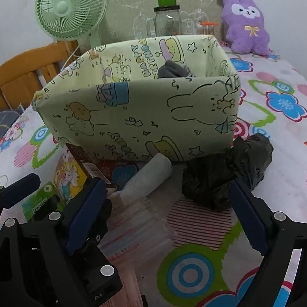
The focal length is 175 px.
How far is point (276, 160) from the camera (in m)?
0.170
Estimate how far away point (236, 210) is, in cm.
9.5
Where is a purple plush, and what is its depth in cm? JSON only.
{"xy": [248, 23], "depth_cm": 38.3}
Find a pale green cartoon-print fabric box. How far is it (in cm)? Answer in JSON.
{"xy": [139, 120], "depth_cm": 14.4}
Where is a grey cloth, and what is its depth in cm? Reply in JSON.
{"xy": [173, 70], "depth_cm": 22.7}
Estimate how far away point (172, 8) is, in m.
0.373
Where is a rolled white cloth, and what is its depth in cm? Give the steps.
Position in the image: (146, 178)
Endpoints: (134, 175), (150, 193)
Size in pixels = √((150 − 134)² + (193 − 175)²) = 24 px
True size ≈ 2.2 cm
Distance from the camera = focal length × true size ÷ size in pixels = 175 × 2.2 ÷ 24 = 16.0 cm
